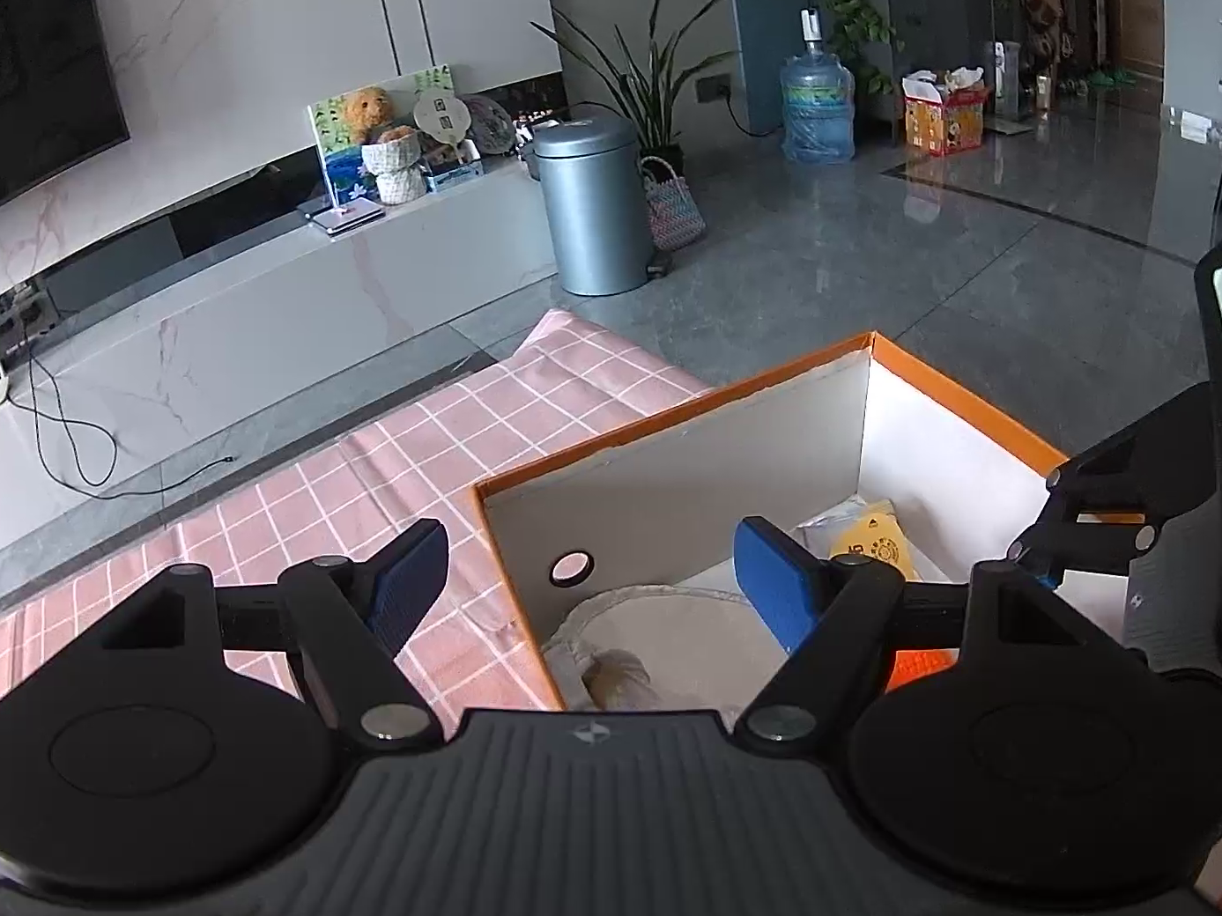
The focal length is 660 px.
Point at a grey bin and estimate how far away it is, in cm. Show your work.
Location: (593, 205)
Endpoints: (579, 120), (615, 293)
Size in the image = sqrt((615 - 579)^2 + (293 - 120)^2) = 177 px
True size: about 42.0 cm
Distance = focal length * true size / size in the image = 660 * 42.0 / 177 = 156.6 cm
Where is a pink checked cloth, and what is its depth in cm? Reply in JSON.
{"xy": [307, 518], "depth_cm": 42.3}
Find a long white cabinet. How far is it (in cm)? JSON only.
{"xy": [254, 333], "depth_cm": 130.2}
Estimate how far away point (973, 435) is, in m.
0.256
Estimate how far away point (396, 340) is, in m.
1.513
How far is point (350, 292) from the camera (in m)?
1.408
